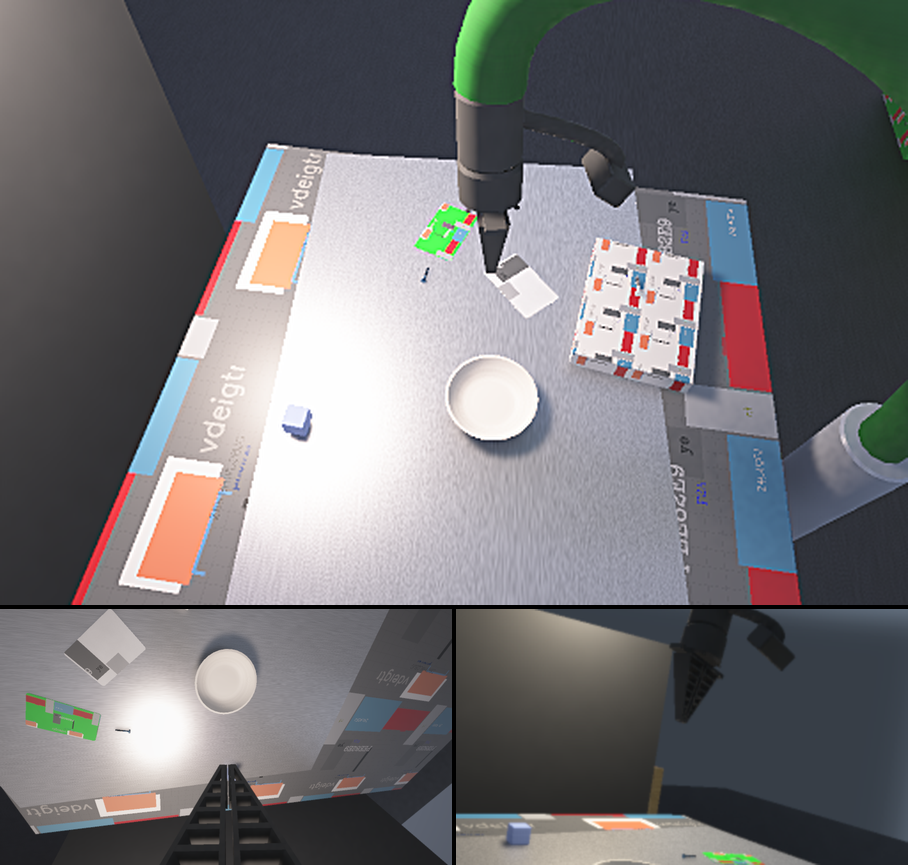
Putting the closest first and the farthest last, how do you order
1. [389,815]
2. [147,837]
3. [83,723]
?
[83,723] → [147,837] → [389,815]

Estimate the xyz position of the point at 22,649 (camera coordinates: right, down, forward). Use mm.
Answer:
(-249, -107, 201)

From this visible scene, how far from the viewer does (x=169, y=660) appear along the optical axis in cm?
24.6

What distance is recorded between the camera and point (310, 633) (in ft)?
0.91

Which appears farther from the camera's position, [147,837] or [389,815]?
[389,815]

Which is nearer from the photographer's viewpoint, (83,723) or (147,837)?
(83,723)

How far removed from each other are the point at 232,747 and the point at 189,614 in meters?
0.24

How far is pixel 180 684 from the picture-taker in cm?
26.7

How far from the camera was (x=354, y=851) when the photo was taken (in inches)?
23.56

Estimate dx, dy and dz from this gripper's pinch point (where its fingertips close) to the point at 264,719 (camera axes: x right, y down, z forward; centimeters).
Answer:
(7.9, -6.1, 22.8)

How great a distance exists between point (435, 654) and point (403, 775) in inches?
20.61

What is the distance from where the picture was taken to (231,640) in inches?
9.92

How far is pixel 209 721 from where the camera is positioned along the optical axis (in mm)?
317

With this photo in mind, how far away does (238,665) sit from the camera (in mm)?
268

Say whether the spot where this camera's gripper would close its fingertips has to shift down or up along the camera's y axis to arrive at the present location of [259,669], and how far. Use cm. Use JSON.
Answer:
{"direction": "up", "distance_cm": 14.1}

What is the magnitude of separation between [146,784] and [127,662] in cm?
25.0

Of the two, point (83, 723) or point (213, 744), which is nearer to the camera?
point (83, 723)

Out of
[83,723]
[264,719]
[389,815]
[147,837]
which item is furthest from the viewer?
[389,815]

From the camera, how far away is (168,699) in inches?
10.84

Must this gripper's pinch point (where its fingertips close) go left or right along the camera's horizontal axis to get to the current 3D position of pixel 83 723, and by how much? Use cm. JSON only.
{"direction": "left", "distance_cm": 22.7}

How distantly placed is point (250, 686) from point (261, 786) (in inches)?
11.91

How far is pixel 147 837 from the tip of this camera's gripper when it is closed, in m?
0.56

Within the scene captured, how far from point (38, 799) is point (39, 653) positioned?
0.919 ft

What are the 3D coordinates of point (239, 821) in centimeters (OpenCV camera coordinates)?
(0.7, 4.6, 9.0)

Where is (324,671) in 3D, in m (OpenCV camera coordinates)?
(0.192, -0.128, 0.321)

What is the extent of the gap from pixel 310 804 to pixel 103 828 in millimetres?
805

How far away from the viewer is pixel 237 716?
0.33 meters
